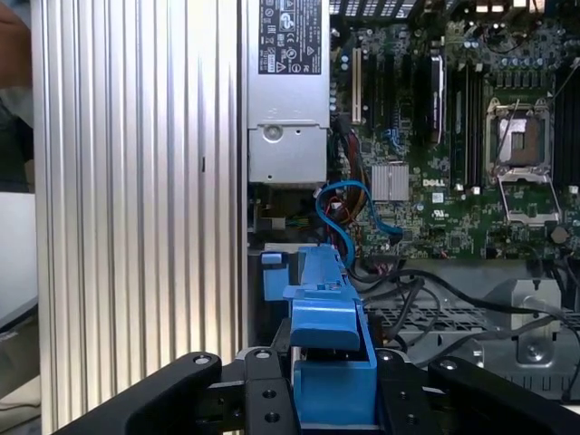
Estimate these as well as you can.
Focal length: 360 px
the blue caddy near (x=331, y=358) vs pixel (x=447, y=146), which is further away
Answer in a sentence.
=> Pixel (x=447, y=146) is further away.
Report the depth value at pixel (x=306, y=226). Answer in centimeters. Tell me briefly.
=> Somewhere near 38 centimetres.
I'd like to know the distance between pixel (x=306, y=226) and the blue caddy near (x=331, y=358). Answer in centimeters. Tell me briefly.
=> About 27 centimetres, straight-line.
